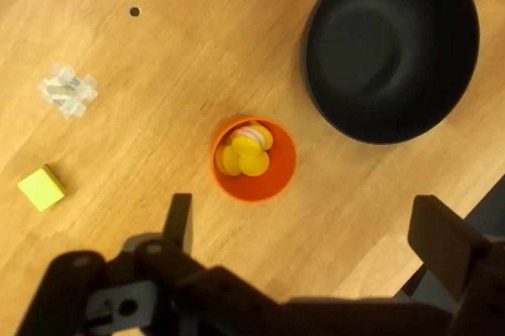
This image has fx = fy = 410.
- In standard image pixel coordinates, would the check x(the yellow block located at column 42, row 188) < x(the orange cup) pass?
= yes
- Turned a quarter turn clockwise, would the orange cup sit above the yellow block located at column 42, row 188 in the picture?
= no
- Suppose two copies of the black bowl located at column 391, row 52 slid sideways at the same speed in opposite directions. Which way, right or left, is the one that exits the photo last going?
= left
